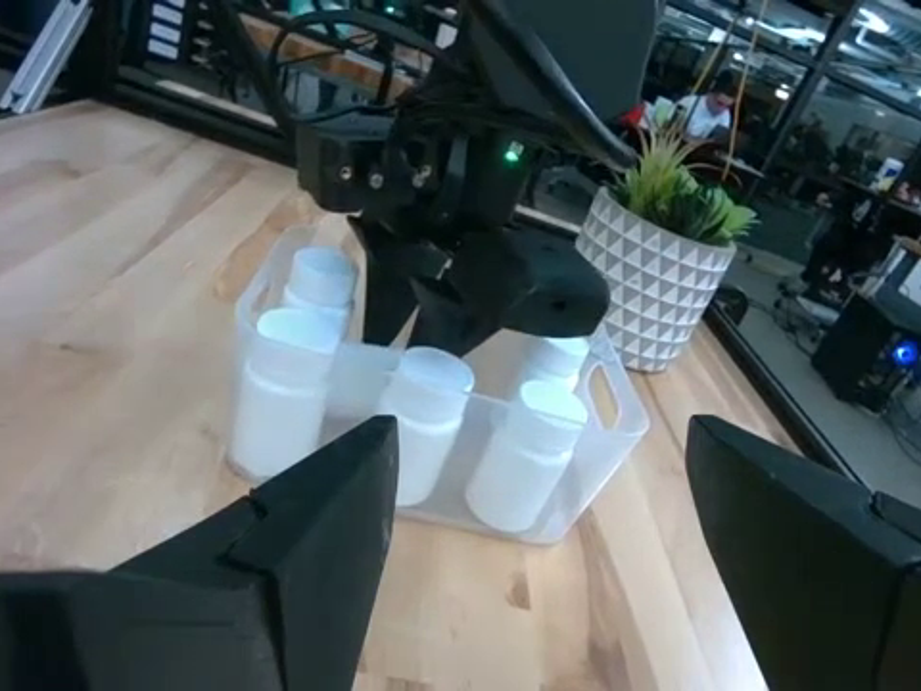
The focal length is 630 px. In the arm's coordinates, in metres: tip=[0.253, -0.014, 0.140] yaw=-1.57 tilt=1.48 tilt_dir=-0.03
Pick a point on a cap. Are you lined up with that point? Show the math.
Cap: pixel (321, 271)
Where the gripper would land, going straight down: below the picture
Gap right in the picture ≈ -0.084 m
Gap up in the picture ≈ 0.224 m
Picture right, in the arm's axes = (cos(yaw), sin(yaw)) = (cos(-1.57), sin(-1.57)) = (0.001, -1.000)
Picture up, in the arm's axes = (-sin(yaw), cos(yaw)) = (1.000, 0.001)
Move = gap right × picture right + gap up × picture up = -0.084 × (0.001, -1.000) + 0.224 × (1.000, 0.001) = (0.224, 0.084) m
New position = tip + move = (0.253, -0.014) + (0.224, 0.084) = (0.477, 0.070) m
Length of the move = √(0.224² + 0.084²) = 0.239 m
Lined up (within 0.02 m)? 0.239 ≥ 0.02, so no
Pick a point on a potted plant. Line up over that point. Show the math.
Potted plant: pixel (666, 221)
Where the gripper would land, going straight down: below the picture
Gap right in the picture ≈ 0.145 m
Gap up in the picture ≈ 0.417 m
Picture right, in the arm's axes = (cos(yaw), sin(yaw)) = (cos(-1.57), sin(-1.57)) = (0.001, -1.000)
Picture up, in the arm's axes = (-sin(yaw), cos(yaw)) = (1.000, 0.001)
Move = gap right × picture right + gap up × picture up = 0.145 × (0.001, -1.000) + 0.417 × (1.000, 0.001) = (0.417, -0.145) m
New position = tip + move = (0.253, -0.014) + (0.417, -0.145) = (0.670, -0.159) m
Length of the move = √(0.417² + (-0.145)²) = 0.441 m
Lined up to begin with (within 0.02 m)? 0.441 ≥ 0.02, so no
